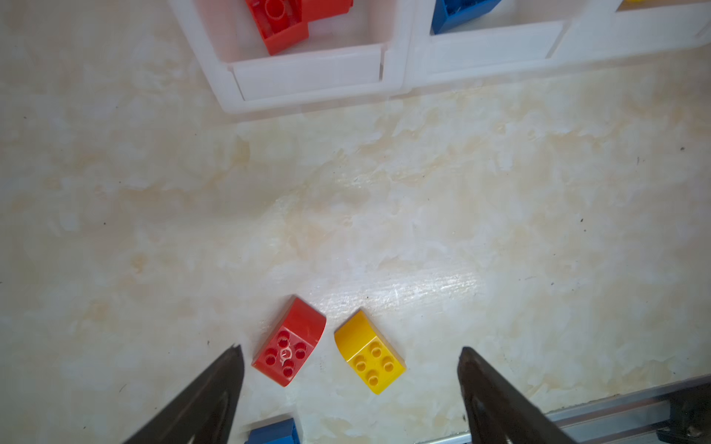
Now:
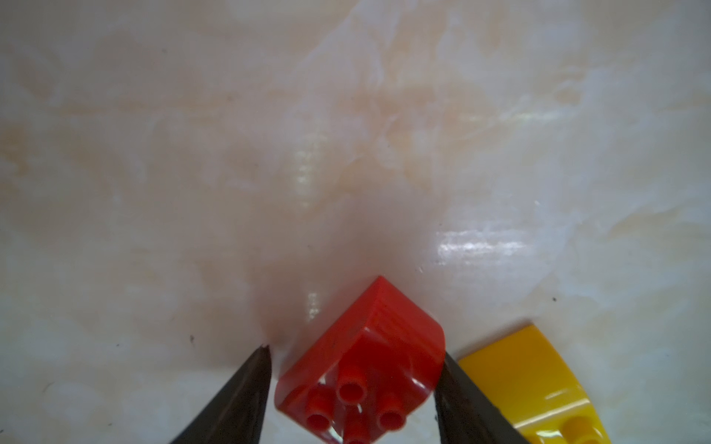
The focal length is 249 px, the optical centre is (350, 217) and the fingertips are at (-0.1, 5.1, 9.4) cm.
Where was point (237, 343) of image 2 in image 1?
[230, 341]
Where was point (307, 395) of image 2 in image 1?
[263, 353]
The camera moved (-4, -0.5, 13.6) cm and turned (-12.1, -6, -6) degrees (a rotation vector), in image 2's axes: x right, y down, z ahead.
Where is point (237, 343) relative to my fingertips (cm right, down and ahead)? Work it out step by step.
In image 1: (230, 341)
Lens distortion: small
With the camera's turn undone = (230, 341) rotated by (12.1, 6, 6) degrees = (260, 267)
Disparity in y = 267 - 343 = -76 px
Pixels from centre = 267 - 217 = 50 px
Depth = (focal length · move down - pixels from centre · move ahead) / disparity = (249 · (-0.5) - 50 · 13.6) / (-76) = (-124.5 - 680) / (-76) = -804.5 / (-76) = 10.6 cm
Right of the camera ≈ -4.8 cm
Down from the camera ≈ 5.0 cm
From the fingertips = (right, down, depth) - fingertips = (-4.8, 5.0, 10.6) - (-0.1, 5.1, 9.4) = (-4.7, -0.1, 1.2) cm
Between the fingers? maybe
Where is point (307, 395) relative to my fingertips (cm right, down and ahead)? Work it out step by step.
In image 1: (263, 353)
Lens distortion: small
With the camera's turn undone = (263, 353) rotated by (12.1, 6, 6) degrees = (287, 281)
Disparity in y = 281 - 395 = -114 px
Pixels from centre = 281 - 217 = 64 px
Depth = (focal length · move down - pixels from centre · move ahead) / disparity = (249 · (-0.5) - 64 · 13.6) / (-114) = (-124.5 - 870.4) / (-114) = -994.9 / (-114) = 8.7 cm
Right of the camera ≈ -1.5 cm
Down from the camera ≈ 5.8 cm
From the fingertips = (right, down, depth) - fingertips = (-1.5, 5.8, 8.7) - (-0.1, 5.1, 9.4) = (-1.4, 0.7, -0.7) cm
Between the fingers? yes
